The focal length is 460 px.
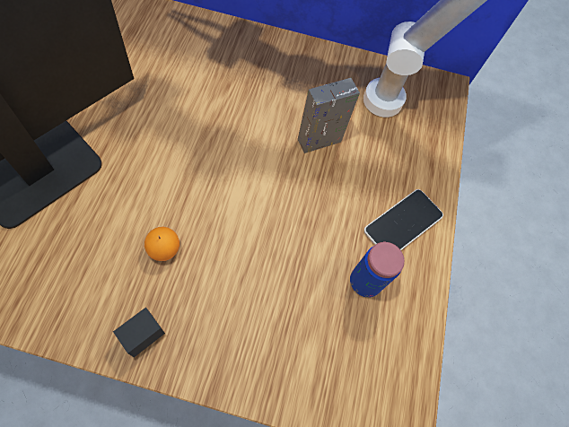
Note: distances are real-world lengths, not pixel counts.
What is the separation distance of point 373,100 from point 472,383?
0.970 meters

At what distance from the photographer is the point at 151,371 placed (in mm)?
785

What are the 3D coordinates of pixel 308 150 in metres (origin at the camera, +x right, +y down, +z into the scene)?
(0.050, -0.135, 0.980)

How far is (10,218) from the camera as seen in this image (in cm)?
85.6

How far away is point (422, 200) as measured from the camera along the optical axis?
0.959m

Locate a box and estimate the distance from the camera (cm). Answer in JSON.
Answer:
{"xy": [327, 114], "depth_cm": 87.6}

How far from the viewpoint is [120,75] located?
0.888 m

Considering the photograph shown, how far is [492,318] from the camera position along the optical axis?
155.4cm

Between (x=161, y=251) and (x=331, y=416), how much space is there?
401 millimetres

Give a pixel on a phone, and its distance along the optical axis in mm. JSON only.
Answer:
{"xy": [405, 221], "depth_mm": 936}

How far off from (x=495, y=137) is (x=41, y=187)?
165.1cm

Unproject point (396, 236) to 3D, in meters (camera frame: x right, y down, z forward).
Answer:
(0.219, 0.044, 0.920)

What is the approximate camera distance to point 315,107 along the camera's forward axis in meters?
0.842

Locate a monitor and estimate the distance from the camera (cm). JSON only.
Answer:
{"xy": [24, 61], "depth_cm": 70.9}

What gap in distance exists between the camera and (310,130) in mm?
908

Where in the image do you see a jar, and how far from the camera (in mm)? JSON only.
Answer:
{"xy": [377, 269], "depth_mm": 751}

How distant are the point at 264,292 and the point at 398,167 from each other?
398 millimetres

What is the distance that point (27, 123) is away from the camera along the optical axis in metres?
0.804
